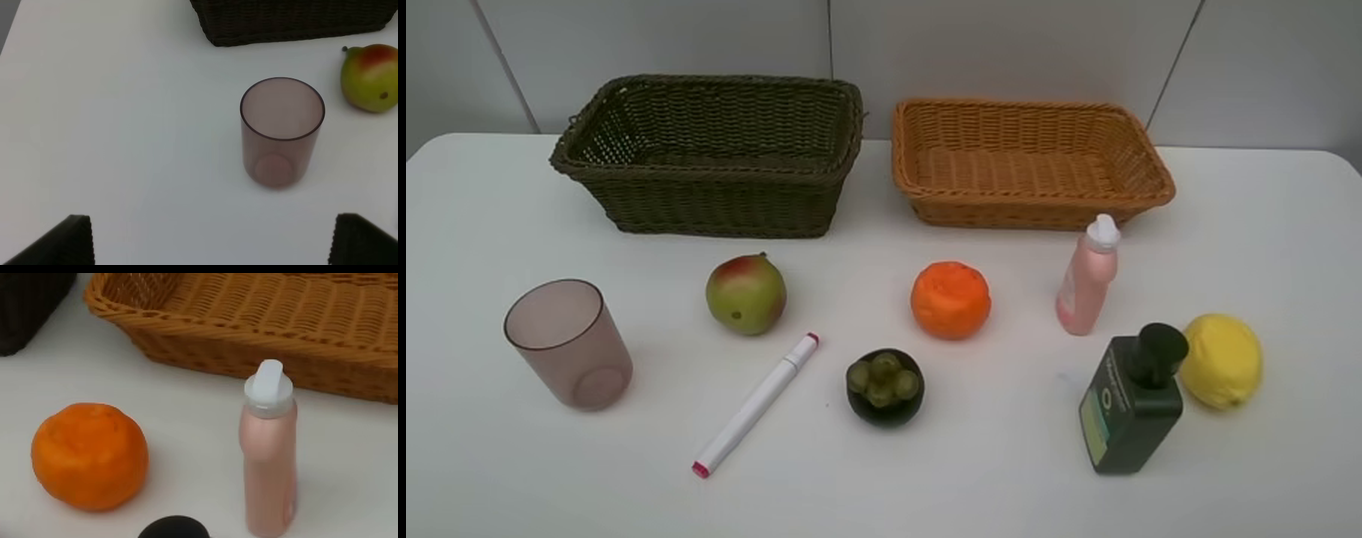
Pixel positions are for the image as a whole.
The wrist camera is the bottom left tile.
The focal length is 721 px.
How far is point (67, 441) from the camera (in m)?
0.46
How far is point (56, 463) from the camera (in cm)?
45.2
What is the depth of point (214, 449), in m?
0.52
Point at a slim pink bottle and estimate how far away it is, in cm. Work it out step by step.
Pixel: (270, 470)
Endpoints: (240, 449), (294, 449)
Apparent size = 294 - 240 = 54 px
Real size: about 3.3 cm
Distance = focal length * real size / apparent size = 721 * 3.3 / 54 = 44.1 cm
